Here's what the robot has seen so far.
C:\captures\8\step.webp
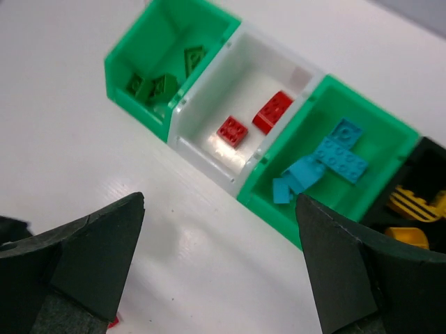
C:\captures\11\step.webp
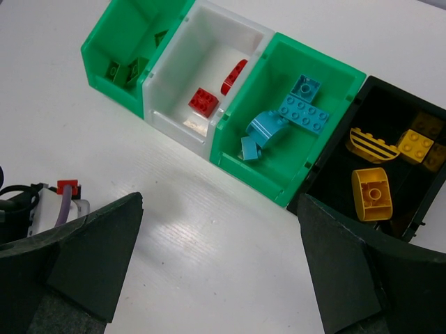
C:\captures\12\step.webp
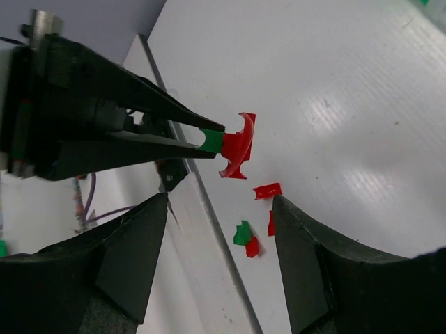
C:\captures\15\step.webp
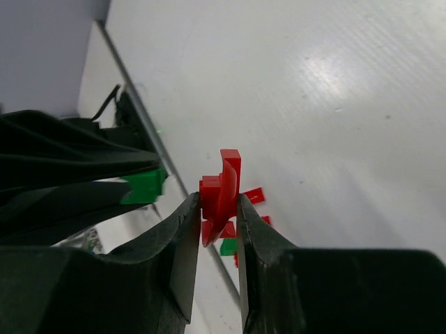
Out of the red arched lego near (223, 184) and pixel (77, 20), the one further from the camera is pixel (77, 20).
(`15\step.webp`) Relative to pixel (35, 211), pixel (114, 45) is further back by 16.5 inches.
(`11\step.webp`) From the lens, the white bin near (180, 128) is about 14.9 inches away.
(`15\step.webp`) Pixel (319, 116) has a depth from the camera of 9.6 inches.
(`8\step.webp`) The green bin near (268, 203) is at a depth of 13.4 inches.
